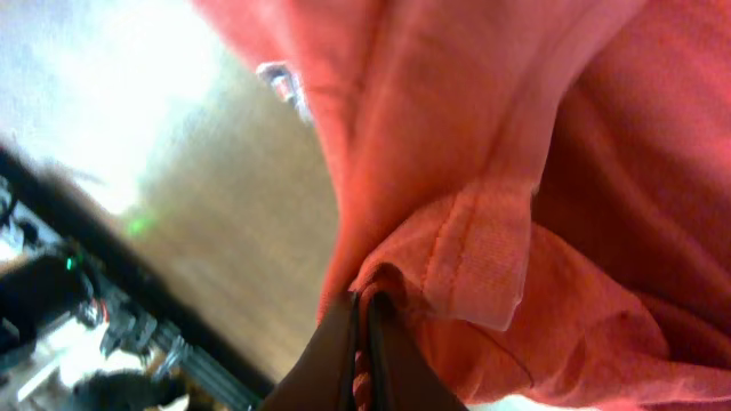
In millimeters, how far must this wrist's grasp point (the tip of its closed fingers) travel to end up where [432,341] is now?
39

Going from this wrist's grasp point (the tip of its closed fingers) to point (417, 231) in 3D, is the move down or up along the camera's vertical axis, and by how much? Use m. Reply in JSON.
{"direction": "up", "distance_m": 0.027}

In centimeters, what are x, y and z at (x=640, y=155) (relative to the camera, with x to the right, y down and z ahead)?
(13.0, -2.3, 17.2)

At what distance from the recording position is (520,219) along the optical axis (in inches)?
4.51

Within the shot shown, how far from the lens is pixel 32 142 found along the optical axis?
35.2 centimetres

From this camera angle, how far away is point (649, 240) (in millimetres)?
183

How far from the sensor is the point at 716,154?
6.29 inches

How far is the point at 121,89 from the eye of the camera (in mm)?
284

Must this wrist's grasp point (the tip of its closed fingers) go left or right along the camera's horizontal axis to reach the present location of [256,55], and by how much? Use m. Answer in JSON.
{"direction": "left", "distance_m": 0.066}

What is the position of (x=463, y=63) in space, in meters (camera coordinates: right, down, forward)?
(0.041, -0.057, 0.149)

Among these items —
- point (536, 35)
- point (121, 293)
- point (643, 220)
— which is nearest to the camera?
point (536, 35)

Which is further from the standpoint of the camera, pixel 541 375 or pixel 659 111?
pixel 659 111

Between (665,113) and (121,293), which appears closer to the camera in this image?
(665,113)

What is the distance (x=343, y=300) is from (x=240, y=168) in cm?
21.1

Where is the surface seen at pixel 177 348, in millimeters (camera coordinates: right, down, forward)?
(-192, 151, 383)

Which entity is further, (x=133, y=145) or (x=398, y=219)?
(x=133, y=145)

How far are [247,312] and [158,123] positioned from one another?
18.3 cm

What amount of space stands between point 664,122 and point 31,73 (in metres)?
0.445

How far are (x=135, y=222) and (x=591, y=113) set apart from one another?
37.3 cm

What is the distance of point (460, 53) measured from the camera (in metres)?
0.148

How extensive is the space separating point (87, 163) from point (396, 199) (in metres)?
0.340

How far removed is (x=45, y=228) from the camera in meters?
0.358

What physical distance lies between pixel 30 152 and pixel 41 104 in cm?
6.8

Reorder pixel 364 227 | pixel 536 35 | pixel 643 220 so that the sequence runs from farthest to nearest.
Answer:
pixel 643 220, pixel 536 35, pixel 364 227

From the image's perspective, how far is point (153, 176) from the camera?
31.3 centimetres

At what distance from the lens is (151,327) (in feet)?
1.225

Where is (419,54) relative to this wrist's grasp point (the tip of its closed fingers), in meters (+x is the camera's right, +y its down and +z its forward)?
(0.024, -0.096, 0.056)
